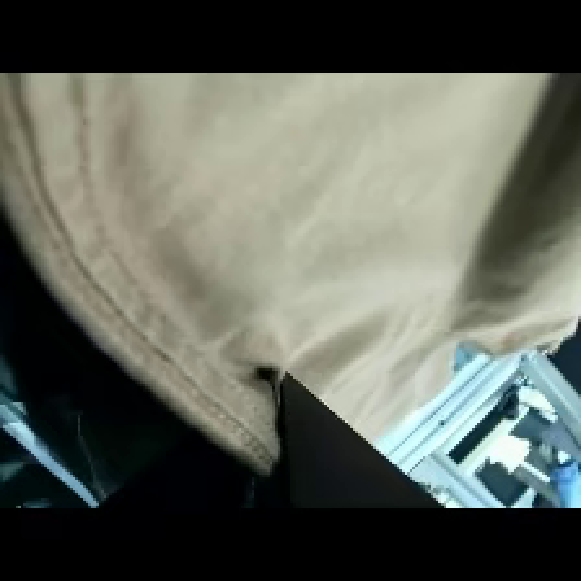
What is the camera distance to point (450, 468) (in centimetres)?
57.0

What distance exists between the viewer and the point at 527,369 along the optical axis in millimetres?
626

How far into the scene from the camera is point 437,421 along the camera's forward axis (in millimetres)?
558

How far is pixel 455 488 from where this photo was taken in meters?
0.564

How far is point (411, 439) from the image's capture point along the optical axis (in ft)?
1.782

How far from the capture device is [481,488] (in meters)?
0.574
